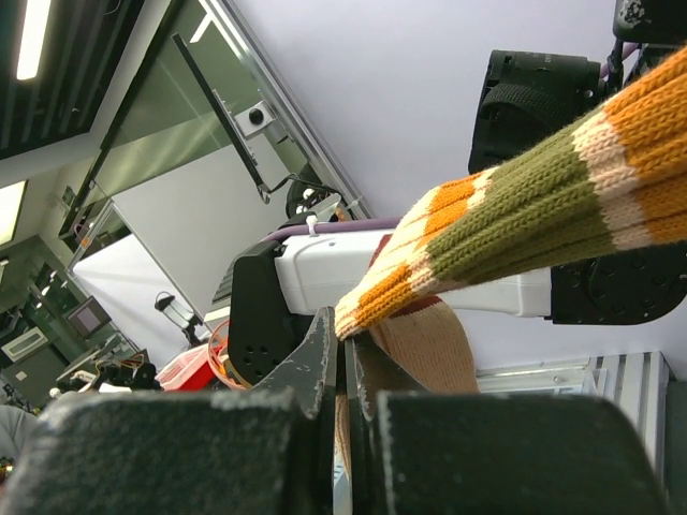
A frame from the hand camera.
- point <539, 114> further than 3.6 in from cam
[A] Yes
[B] No
- A
- Estimate depth: point <33, 135>.
[A] 131 in
[B] 217 in
[C] 360 in
- A
- Is point <668, 341> or point <135, 195> the nearer one?
[A] point <135, 195>
[B] point <668, 341>
- B
- Give the depth of point <360, 332> relative to the camera.
[A] 10 in
[B] 3 in
[C] 4 in
[D] 7 in
- C
- Distance of point <295, 90> from the lens?
[A] 45 in
[B] 26 in
- B
- Is the gap between the camera and point <275, 340> smaller than 20 in?
[A] Yes
[B] No
- A
